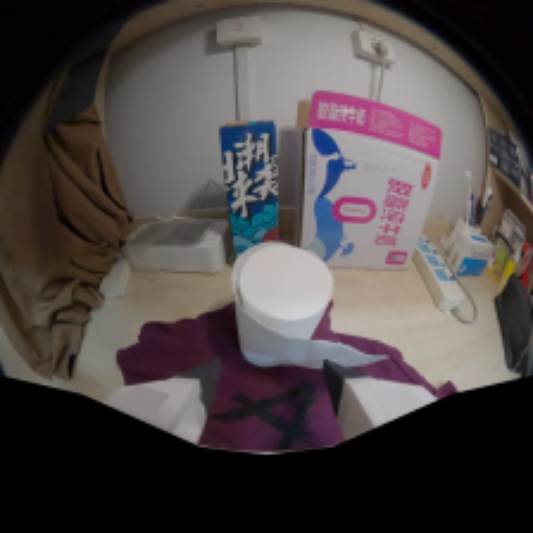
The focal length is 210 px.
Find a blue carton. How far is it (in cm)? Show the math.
Pixel: (251, 189)
Edges: (226, 190), (276, 186)
Apparent span = √((276 - 226)² + (190 - 186)²) = 50 px
Real span ≈ 6.6 cm
Depth = focal length × real span / apparent span = 210 × 6.6 / 50 = 27.7 cm
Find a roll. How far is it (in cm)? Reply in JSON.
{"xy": [281, 303], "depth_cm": 14.9}
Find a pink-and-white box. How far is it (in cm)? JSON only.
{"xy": [367, 196], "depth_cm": 25.7}
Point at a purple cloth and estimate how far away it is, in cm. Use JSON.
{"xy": [267, 398], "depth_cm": 18.4}
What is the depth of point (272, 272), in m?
0.170
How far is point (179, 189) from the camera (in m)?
0.442
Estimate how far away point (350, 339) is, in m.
0.231
